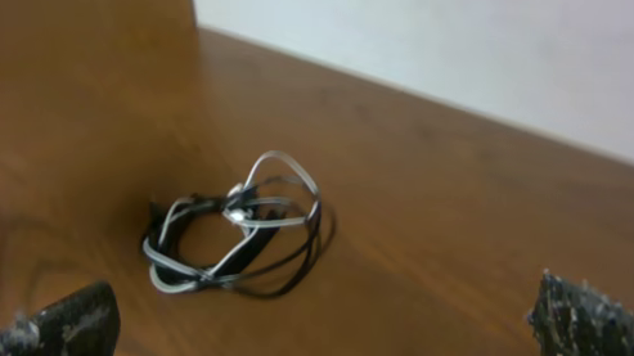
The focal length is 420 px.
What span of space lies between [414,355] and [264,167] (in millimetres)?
284

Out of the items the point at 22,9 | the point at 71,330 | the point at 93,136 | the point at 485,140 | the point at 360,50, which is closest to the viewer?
the point at 71,330

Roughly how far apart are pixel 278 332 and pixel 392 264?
12.1 centimetres

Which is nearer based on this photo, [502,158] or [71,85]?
[502,158]

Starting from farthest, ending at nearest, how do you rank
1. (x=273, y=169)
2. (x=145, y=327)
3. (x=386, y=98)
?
1. (x=386, y=98)
2. (x=273, y=169)
3. (x=145, y=327)

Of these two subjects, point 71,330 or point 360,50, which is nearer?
point 71,330

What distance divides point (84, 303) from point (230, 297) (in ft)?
0.941

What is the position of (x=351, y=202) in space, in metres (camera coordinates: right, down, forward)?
(0.038, 0.027, 0.456)

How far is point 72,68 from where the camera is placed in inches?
31.85

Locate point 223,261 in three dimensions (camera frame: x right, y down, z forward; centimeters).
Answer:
(-8.4, 7.5, 37.4)

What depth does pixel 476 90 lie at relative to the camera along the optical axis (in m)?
0.596

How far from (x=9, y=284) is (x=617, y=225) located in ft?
1.904

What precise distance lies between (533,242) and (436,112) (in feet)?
0.898

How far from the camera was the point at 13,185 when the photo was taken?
19.50 inches

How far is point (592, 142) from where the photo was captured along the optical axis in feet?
1.696

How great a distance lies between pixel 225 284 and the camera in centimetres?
36.4

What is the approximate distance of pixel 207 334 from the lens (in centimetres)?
32.8

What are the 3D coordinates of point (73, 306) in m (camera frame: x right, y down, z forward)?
(-0.046, 0.024, 0.079)

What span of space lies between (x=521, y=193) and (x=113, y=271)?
42.6 centimetres

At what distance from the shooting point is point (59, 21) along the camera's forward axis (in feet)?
2.729

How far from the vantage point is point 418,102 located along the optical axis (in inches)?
25.58

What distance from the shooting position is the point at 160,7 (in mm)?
951

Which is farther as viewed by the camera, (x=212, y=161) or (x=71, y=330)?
(x=212, y=161)
